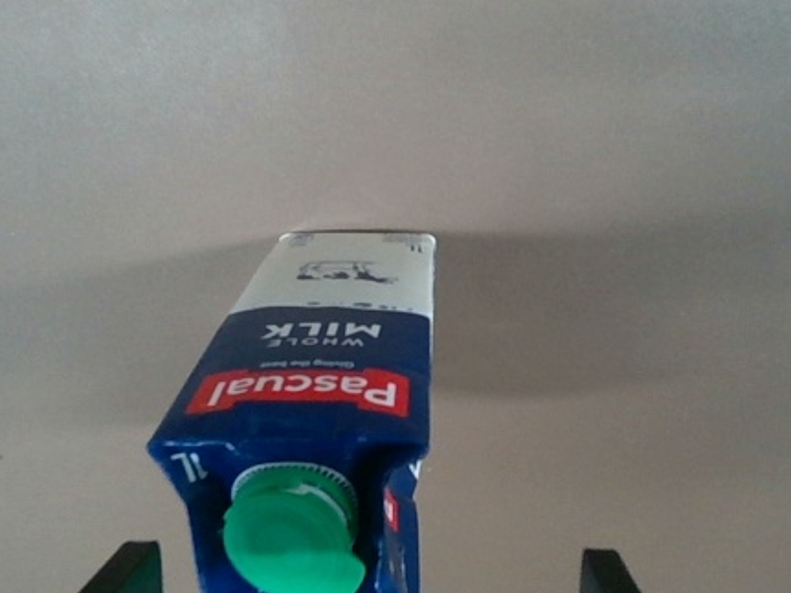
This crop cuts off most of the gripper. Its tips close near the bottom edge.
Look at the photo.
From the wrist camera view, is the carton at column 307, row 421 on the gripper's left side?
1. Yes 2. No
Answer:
1.
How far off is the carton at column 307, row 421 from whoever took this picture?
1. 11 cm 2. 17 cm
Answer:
2.
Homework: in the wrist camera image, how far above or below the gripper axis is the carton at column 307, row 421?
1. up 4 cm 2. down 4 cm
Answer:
1.
